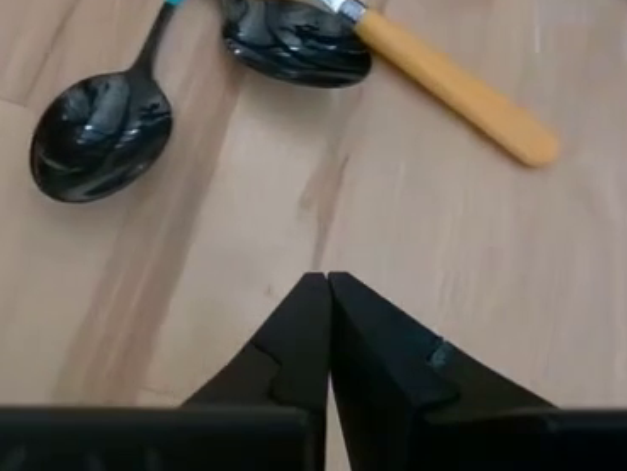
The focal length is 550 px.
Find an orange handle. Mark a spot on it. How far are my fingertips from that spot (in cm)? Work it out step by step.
Where the fingertips would meet: pixel (324, 292), depth ≈ 10.9 cm
Orange handle: pixel (485, 107), depth ≈ 22.0 cm
Forward = object depth - fingertip depth = 22.0 - 10.9 = 11.1 cm
Right of the fingertips ≈ 7.5 cm
Down from the fingertips ≈ -5.4 cm
Total distance = sqrt(forward^2 + right^2 + down^2) = sqrt(11.1^2 + 7.5^2 + (-5.4)^2) = 14.4 cm
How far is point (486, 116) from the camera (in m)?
0.220
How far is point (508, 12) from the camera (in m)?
0.244
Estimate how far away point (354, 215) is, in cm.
20.6
